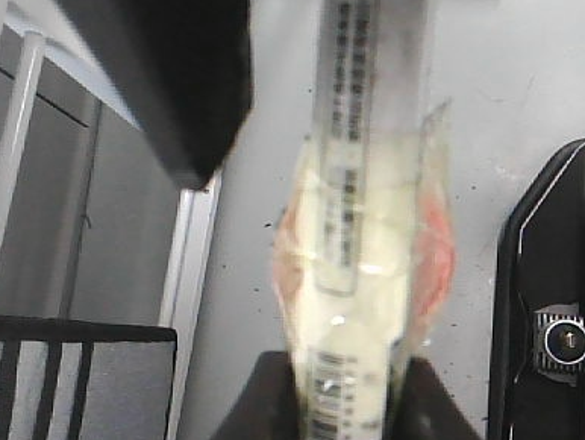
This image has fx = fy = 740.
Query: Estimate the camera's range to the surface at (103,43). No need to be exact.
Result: About 80 millimeters.
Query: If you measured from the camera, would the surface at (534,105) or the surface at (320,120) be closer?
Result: The surface at (320,120).
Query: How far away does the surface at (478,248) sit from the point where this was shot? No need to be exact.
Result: About 1003 millimeters.
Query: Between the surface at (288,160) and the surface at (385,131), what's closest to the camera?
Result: The surface at (385,131).
